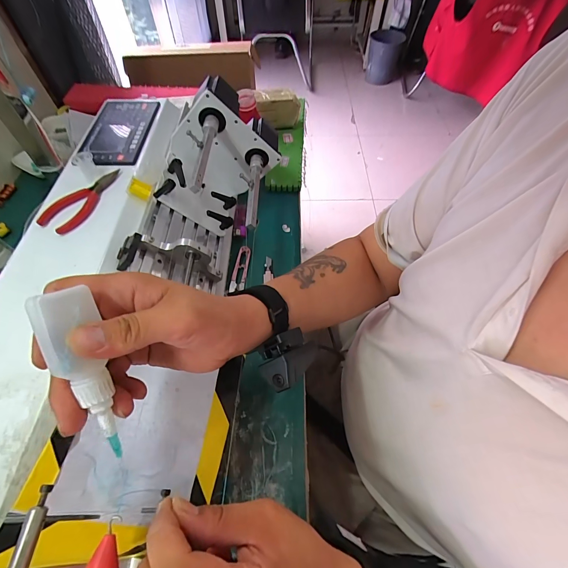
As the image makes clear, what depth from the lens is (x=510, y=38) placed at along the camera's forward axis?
71.74 inches

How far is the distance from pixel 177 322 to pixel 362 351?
276mm

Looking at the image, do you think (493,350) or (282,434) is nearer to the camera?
(493,350)

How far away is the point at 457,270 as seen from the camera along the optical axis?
0.810ft

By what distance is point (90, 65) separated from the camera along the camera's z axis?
0.798 m

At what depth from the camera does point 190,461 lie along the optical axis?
0.930ft

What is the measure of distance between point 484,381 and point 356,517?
344mm

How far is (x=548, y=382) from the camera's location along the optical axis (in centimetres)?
17.4

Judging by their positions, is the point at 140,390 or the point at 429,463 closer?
the point at 140,390

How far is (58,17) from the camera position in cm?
72.4

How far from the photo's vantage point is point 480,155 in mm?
259

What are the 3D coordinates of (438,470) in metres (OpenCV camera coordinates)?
(0.130, 0.157, 0.257)

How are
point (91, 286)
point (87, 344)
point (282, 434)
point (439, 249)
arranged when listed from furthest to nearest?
point (282, 434)
point (439, 249)
point (91, 286)
point (87, 344)

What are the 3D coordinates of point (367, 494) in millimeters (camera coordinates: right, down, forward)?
(123, 311, 450)

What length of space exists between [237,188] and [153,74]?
0.624 metres

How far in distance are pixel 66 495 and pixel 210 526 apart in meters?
0.123

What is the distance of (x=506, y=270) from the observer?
213 mm

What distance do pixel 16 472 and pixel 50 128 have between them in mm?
745

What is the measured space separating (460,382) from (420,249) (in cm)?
14.6

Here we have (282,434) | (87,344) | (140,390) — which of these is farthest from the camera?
(282,434)

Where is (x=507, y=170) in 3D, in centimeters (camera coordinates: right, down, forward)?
(16.7, -8.5, 22.8)

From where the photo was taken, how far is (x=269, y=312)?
28.0 cm
